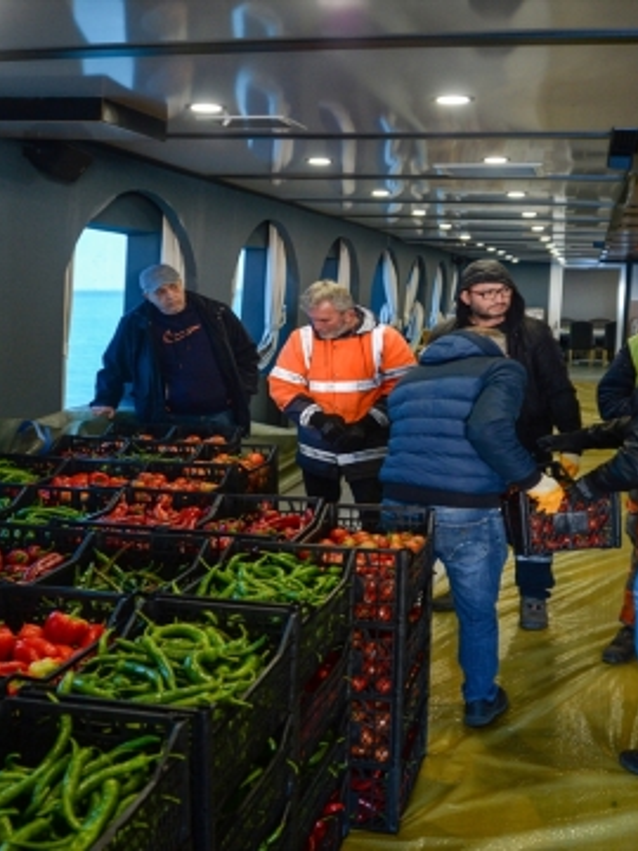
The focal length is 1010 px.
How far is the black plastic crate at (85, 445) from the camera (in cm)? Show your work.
Endpoints: (53, 445), (127, 448)
Real size ≈ 35.0 cm
Apparent size = √((127 - 53)² + (448 - 445)²) = 74 px
Distance from the camera = focal length × real size / apparent size = 1010 × 35.0 / 74 = 477.7 cm
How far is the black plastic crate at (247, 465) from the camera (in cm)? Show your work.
Endpoints: (204, 460), (278, 460)
Real size ≈ 33.4 cm
Apparent size = 278 - 204 = 74 px
Distance from the camera = focal length × real size / apparent size = 1010 × 33.4 / 74 = 455.9 cm
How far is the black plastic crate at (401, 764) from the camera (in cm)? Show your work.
Endpoints: (388, 702), (383, 833)
Real size ≈ 37.9 cm
Apparent size = √((388 - 383)² + (833 - 702)²) = 131 px
Distance from the camera = focal length × real size / apparent size = 1010 × 37.9 / 131 = 292.2 cm
